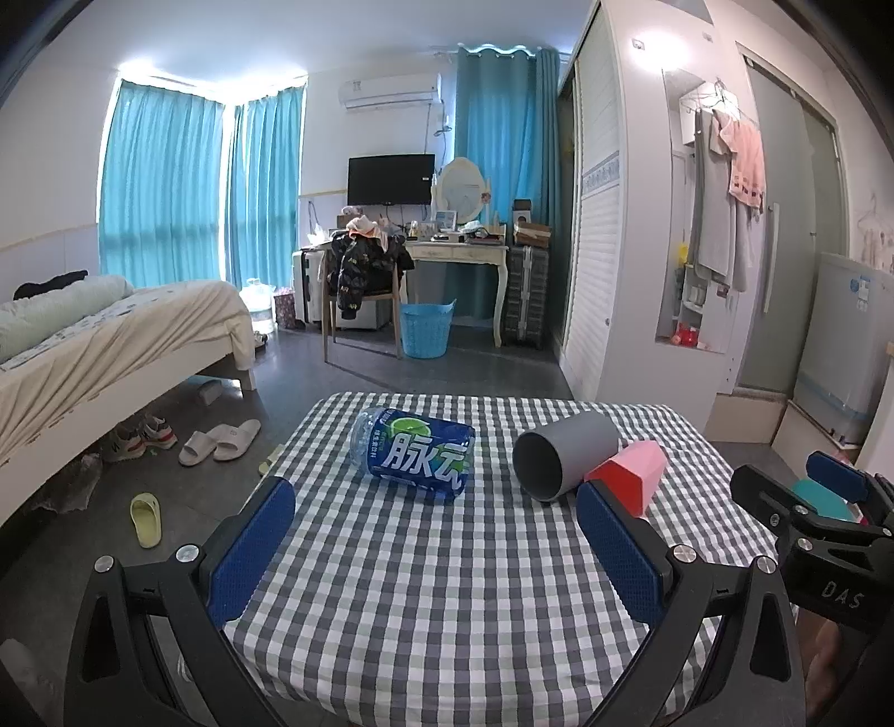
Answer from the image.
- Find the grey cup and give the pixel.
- [565, 456]
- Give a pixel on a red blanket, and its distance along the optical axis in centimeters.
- The camera can't see the red blanket from here.
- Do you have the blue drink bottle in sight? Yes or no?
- Yes.
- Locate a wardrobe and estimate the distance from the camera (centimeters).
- [604, 235], 125.0 cm
